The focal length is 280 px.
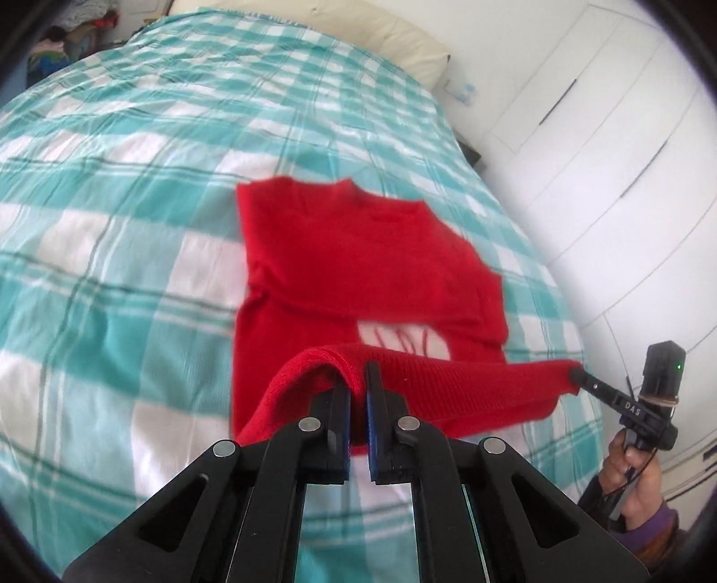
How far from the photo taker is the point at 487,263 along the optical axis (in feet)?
1.61

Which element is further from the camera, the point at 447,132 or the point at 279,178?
the point at 447,132

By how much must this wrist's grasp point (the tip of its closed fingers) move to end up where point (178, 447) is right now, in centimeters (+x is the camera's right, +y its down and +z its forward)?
(-12.2, 6.8, 1.2)

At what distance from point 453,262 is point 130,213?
0.44 metres

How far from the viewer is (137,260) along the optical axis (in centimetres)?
20.0

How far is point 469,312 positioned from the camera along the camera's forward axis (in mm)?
365

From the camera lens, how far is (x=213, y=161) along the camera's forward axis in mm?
300

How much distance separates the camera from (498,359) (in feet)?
1.17

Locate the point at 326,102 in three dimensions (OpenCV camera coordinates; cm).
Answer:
(-8.7, -60.1, 69.6)

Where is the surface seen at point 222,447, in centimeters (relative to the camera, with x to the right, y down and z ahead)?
(-3.8, 4.2, 6.4)

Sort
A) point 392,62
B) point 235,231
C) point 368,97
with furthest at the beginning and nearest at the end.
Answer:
point 392,62
point 368,97
point 235,231

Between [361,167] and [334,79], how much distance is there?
2.618ft

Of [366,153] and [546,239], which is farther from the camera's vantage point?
[546,239]

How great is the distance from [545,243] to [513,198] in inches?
15.99

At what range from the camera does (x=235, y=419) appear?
0.18 meters

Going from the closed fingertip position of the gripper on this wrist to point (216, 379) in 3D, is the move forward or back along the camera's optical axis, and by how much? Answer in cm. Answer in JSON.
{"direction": "forward", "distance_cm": 5.8}

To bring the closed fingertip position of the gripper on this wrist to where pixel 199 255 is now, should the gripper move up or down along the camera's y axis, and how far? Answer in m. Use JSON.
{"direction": "up", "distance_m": 0.077}

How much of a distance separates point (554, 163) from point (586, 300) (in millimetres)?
830

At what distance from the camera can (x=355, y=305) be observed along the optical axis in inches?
11.17

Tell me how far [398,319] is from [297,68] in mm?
1110

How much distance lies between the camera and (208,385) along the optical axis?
0.18 m

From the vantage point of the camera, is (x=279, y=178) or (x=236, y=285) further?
(x=279, y=178)

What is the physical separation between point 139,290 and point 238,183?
0.17 metres

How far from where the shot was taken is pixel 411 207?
0.43 meters

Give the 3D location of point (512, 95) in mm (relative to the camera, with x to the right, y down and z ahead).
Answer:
(1168, -1506, 1392)

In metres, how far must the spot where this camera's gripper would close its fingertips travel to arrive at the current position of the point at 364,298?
0.17

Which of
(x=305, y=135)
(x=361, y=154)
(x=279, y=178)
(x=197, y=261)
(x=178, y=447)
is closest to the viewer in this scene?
(x=178, y=447)
